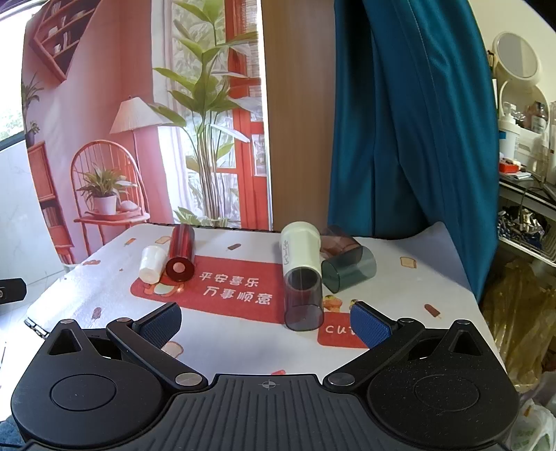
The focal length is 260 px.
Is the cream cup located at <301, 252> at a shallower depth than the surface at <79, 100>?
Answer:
yes
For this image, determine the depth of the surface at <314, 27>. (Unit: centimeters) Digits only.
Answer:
48.8
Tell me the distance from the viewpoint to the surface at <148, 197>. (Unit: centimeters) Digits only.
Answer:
95.1
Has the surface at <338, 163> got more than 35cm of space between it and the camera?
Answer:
yes
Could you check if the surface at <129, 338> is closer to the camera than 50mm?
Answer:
no
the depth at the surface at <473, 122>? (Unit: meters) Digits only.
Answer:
0.285
